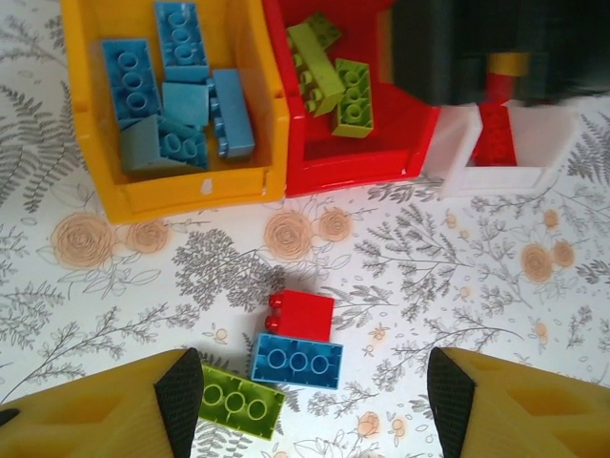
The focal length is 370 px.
The real-world distance between the orange-yellow bin at pixel [182, 196] and the red bin at pixel [353, 167] is approximately 127 mm.
The real-world distance between the red brick at pixel [496, 138] and the bench at pixel [429, 268] is approximately 146 mm.
The real-world distance between the white bin at pixel [496, 176] and the point at [495, 378] is approximately 295 mm.
The real-world distance between the point at [513, 365] and the point at [341, 241] is approximately 239 mm.
The real-world distance between the point at [459, 246] and the point at [345, 307] is approximately 131 mm.
The real-world distance between the point at [540, 254] and the point at [109, 89] is approximately 416 mm.
Looking at the bench at pixel [429, 268] and the red bin at pixel [353, 167], what sits nearer the lens is the red bin.
The z-distance from the camera to the white bin at pixel [496, 176] is 326 mm.
